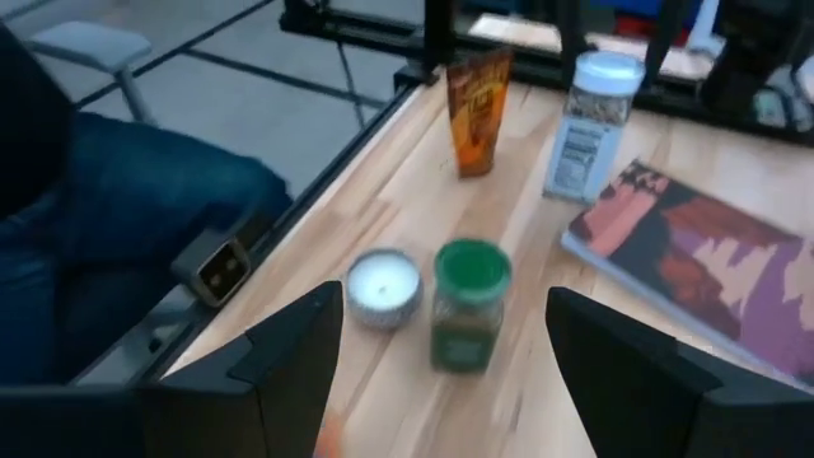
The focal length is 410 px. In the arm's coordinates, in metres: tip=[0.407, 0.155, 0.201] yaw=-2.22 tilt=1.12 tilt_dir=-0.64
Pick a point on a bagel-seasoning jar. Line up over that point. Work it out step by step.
Bagel-seasoning jar: at (473, 266)
Going straight down, the gripper lands: below the picture
Offset right in the picture ≈ 0.023 m
Offset up in the picture ≈ 0.086 m
Picture right, in the arm's axes = (cos(yaw), sin(yaw)) = (cos(-2.22), sin(-2.22)) = (-0.605, -0.797)
Picture up, in the arm's axes = (-sin(yaw), cos(yaw)) = (0.797, -0.605)
Move = offset right · picture right + offset up · picture up = 0.023 · (-0.605, -0.797) + 0.086 · (0.797, -0.605) = (0.055, -0.070) m
New position = tip + move = (0.407, 0.155) + (0.055, -0.070) = (0.462, 0.085) m
Distance to move = √(0.055² + (-0.070)²) = 0.089 m
Lined up already (within 0.02 m)? 0.089 ≥ 0.02, so no
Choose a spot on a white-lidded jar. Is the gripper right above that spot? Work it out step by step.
White-lidded jar: at (608, 75)
Going straight down, the gripper lands: below the picture
Offset right in the picture ≈ 0.114 m
Offset up in the picture ≈ 0.188 m
Picture right, in the arm's axes = (cos(yaw), sin(yaw)) = (cos(-2.22), sin(-2.22)) = (-0.605, -0.797)
Picture up, in the arm's axes = (-sin(yaw), cos(yaw)) = (0.797, -0.605)
Move = offset right · picture right + offset up · picture up = 0.114 · (-0.605, -0.797) + 0.188 · (0.797, -0.605) = (0.081, -0.205) m
New position = tip + move = (0.407, 0.155) + (0.081, -0.205) = (0.488, -0.050) m
Distance to move = √(0.081² + (-0.205)²) = 0.220 m
Lined up (within 0.02 m)? 0.220 ≥ 0.02, so no
